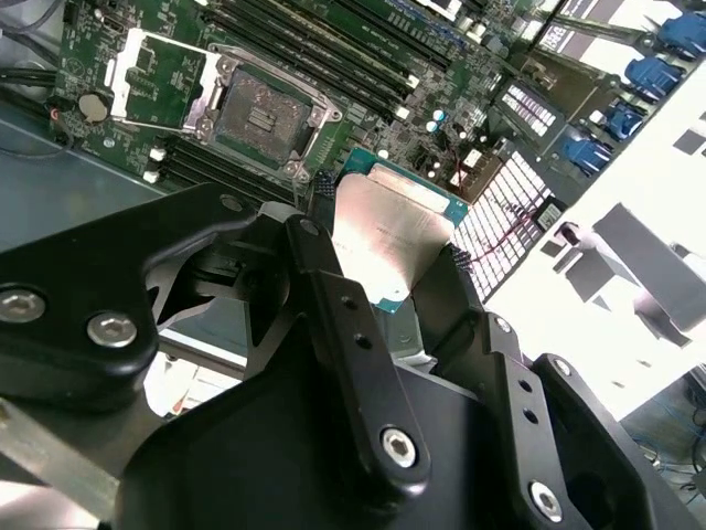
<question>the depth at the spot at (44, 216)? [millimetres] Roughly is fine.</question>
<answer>I'd estimate 273 mm.</answer>
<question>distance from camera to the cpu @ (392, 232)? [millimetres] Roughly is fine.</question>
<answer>Depth: 148 mm.</answer>
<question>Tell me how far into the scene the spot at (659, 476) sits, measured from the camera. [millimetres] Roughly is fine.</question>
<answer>Depth: 86 mm.</answer>
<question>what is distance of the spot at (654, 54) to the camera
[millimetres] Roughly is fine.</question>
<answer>196 mm or so.</answer>
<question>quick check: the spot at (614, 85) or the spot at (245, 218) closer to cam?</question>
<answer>The spot at (245, 218) is nearer the lens.</answer>
